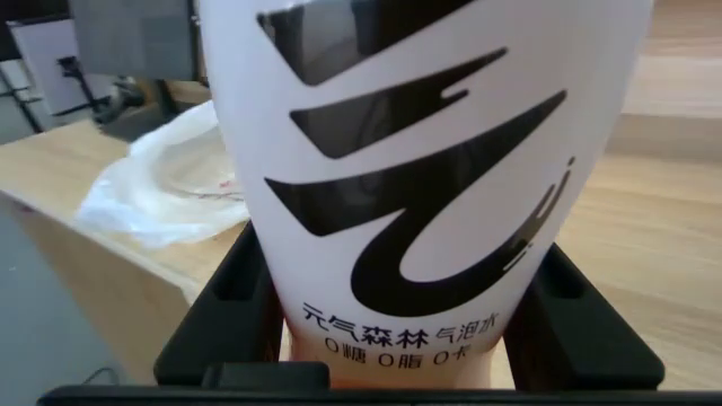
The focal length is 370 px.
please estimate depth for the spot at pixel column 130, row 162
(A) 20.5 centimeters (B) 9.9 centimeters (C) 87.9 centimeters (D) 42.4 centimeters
(D)
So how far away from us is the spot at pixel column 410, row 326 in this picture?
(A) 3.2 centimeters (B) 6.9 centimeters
(B)
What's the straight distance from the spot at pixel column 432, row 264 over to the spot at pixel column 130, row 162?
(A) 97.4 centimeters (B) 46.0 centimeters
(B)
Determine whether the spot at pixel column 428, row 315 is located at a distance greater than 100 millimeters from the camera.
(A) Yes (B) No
(B)
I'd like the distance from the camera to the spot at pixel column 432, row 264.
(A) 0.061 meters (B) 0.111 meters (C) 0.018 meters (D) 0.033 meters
(A)
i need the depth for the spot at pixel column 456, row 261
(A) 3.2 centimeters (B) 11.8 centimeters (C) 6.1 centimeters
(C)
